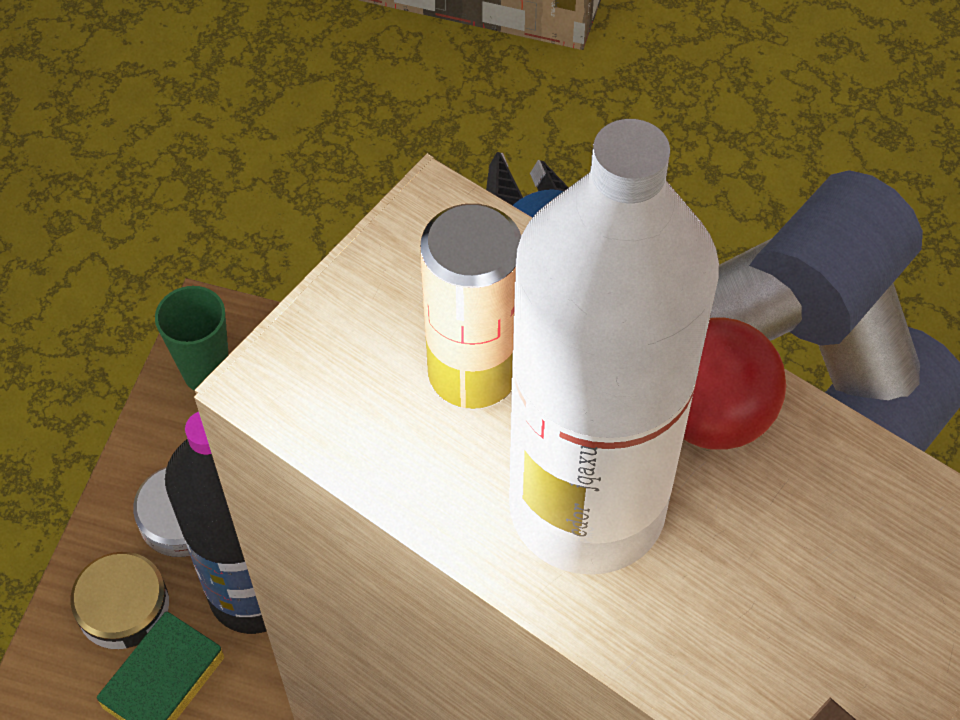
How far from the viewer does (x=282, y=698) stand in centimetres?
142.9

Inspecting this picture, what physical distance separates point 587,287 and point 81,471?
2.058 meters

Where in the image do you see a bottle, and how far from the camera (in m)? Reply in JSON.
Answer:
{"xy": [606, 355], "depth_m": 0.674}

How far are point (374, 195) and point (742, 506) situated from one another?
6.731 feet

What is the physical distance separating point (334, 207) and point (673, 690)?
83.06 inches

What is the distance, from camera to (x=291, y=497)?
3.105ft

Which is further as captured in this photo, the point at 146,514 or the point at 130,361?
the point at 130,361

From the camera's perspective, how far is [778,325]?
126.4 cm

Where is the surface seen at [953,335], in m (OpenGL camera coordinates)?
(0.808, 0.042, -2.716)

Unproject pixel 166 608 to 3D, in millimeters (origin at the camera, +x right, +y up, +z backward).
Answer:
(-288, -228, -1461)

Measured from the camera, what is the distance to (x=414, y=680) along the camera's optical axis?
106.5 cm

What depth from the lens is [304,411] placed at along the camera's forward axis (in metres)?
0.921

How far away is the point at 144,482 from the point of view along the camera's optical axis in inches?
59.29

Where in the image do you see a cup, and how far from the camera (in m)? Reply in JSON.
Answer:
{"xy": [193, 323], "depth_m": 1.574}

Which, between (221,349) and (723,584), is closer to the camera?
(723,584)

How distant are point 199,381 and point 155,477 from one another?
11.5 cm

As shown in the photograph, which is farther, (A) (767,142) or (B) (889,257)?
(A) (767,142)

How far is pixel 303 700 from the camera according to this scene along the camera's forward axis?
133.0 cm

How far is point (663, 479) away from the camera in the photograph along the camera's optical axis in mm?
801
